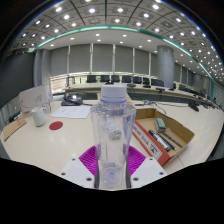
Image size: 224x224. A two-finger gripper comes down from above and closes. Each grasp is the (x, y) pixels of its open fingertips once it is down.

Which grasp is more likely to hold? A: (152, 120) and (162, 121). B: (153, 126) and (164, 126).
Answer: B

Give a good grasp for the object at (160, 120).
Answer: [[155, 129], [166, 130]]

